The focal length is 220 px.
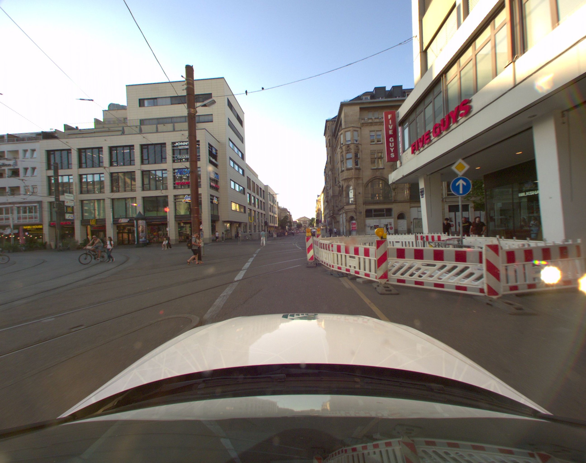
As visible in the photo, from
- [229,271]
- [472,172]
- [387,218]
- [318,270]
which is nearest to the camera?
[318,270]

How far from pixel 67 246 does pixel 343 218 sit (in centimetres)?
4531

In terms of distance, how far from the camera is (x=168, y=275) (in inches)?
318

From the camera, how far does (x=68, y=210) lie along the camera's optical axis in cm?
3604

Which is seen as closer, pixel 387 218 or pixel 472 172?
pixel 472 172

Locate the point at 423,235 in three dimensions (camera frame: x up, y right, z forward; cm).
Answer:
(-23, 526, 915)

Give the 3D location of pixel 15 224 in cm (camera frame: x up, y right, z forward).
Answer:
(95, -4880, 3806)

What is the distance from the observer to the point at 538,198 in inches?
225

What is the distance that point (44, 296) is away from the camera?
19.2 ft

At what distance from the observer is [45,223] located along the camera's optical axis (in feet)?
123

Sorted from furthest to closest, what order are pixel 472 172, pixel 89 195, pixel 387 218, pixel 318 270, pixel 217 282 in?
pixel 89 195 > pixel 387 218 > pixel 472 172 > pixel 318 270 > pixel 217 282

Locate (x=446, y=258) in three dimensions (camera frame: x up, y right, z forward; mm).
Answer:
(-617, 3314, 4876)

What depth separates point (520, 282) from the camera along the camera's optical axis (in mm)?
4467

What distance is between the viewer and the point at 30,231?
39376 mm

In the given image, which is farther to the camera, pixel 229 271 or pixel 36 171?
pixel 36 171

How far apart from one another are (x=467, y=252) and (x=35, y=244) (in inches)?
2254

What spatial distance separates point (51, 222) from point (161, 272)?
4635cm

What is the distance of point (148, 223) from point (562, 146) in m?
50.0

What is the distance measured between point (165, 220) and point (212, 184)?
10.3 metres

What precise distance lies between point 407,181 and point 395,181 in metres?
0.81

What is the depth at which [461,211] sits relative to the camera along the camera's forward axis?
3387cm

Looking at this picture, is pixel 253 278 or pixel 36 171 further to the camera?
pixel 36 171

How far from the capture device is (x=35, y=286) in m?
7.36
